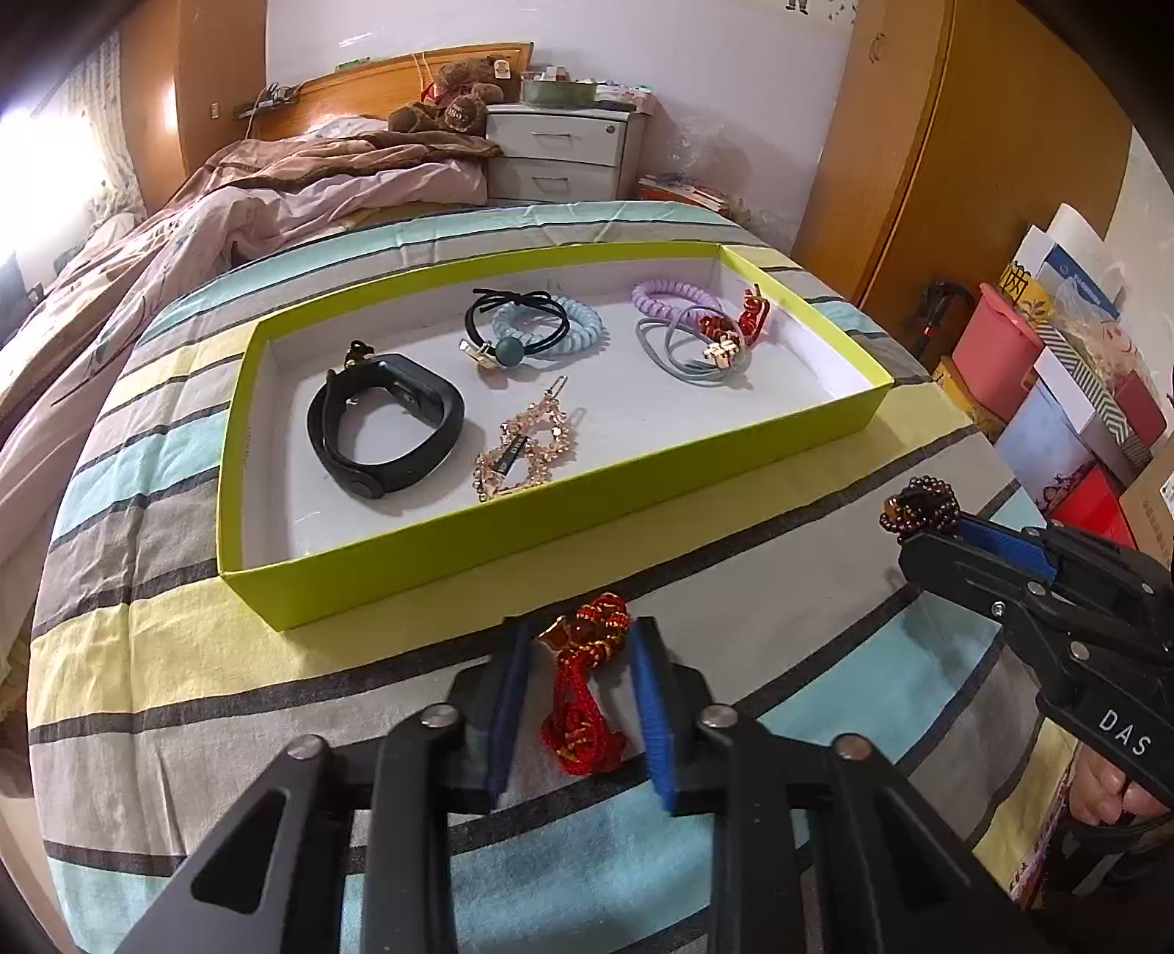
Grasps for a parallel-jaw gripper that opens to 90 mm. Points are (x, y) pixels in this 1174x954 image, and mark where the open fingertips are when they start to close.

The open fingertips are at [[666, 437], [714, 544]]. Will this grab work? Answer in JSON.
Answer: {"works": true}

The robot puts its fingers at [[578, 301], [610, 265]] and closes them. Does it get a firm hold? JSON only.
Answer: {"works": true}

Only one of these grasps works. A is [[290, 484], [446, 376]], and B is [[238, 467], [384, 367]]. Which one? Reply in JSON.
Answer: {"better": "A", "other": "slips"}

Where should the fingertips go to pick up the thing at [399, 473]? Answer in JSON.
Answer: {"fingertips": [[293, 466], [484, 395]]}

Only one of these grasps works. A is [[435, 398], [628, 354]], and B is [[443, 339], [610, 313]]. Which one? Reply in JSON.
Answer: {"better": "B", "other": "slips"}

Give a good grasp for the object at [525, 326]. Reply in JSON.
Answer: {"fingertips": [[440, 357], [613, 321]]}

